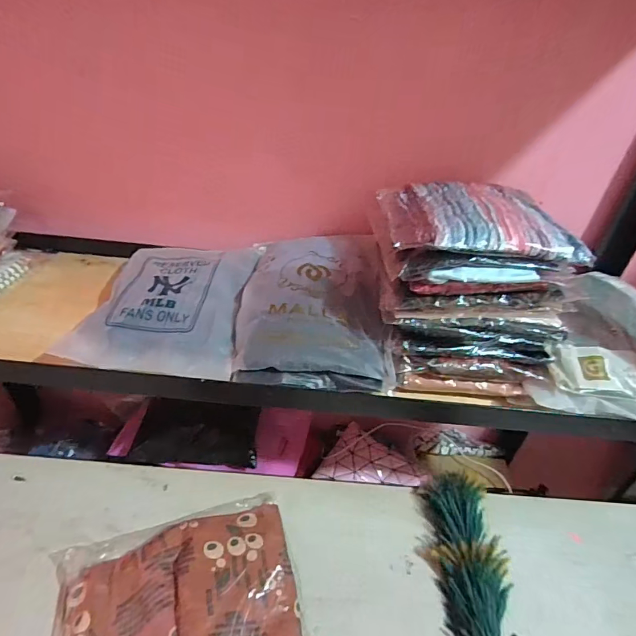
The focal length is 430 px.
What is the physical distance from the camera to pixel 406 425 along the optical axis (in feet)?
4.33

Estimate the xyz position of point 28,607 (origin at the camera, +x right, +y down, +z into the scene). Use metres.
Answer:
(-0.395, 0.396, 0.585)

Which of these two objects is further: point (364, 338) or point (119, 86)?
point (119, 86)

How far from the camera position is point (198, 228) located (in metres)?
1.07

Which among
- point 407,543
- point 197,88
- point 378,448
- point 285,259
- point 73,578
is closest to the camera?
point 73,578

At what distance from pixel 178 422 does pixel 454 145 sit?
87.5 centimetres

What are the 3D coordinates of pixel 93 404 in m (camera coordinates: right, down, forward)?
(-0.678, 0.261, 1.295)

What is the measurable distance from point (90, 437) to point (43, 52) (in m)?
1.03

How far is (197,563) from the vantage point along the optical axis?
0.61 metres

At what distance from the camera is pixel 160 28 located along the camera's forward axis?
88.3 cm

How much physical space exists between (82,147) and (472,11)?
859 mm

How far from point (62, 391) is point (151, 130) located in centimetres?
76.4

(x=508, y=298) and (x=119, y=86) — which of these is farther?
(x=119, y=86)

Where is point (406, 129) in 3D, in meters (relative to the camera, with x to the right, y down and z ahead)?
(0.188, -0.404, 0.916)

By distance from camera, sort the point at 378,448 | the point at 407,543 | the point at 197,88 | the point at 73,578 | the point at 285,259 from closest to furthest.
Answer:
the point at 73,578 → the point at 407,543 → the point at 285,259 → the point at 197,88 → the point at 378,448

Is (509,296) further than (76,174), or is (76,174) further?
(76,174)

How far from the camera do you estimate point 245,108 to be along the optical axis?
0.95 m

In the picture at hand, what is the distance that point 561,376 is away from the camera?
0.68 meters

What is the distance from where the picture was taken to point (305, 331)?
0.69m

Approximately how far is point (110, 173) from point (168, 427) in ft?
2.00

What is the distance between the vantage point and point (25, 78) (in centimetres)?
87.1

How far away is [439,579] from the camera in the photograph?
63.7 cm

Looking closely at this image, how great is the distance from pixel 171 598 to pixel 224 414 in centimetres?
49.4
